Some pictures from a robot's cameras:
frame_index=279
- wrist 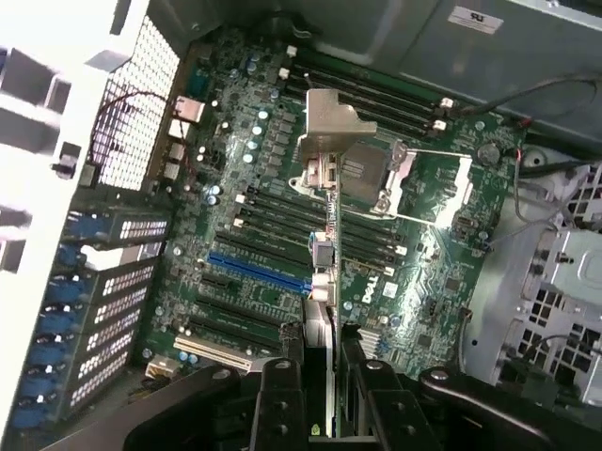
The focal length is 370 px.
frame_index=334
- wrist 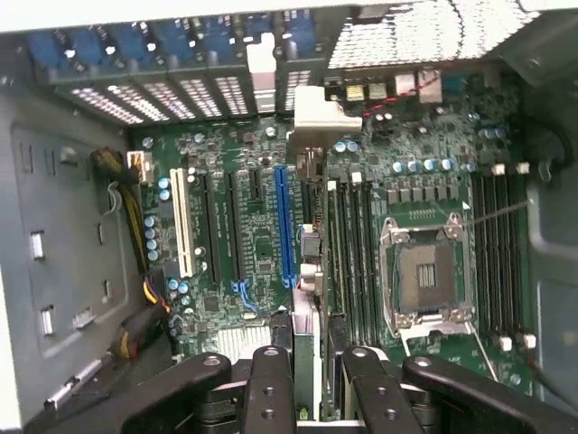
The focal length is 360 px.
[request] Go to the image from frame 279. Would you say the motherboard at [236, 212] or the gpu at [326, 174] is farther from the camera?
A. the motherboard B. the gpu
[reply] A
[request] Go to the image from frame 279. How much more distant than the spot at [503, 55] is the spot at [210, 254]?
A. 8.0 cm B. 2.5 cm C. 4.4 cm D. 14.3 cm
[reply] A
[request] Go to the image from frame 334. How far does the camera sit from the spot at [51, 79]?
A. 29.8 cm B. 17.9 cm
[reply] B
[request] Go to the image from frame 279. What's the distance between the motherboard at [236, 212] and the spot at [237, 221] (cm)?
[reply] 0.9 cm
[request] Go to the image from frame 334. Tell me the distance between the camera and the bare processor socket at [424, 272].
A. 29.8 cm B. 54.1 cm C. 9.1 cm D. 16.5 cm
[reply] A
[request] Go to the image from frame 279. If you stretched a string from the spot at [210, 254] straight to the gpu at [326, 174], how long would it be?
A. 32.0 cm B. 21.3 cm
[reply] B
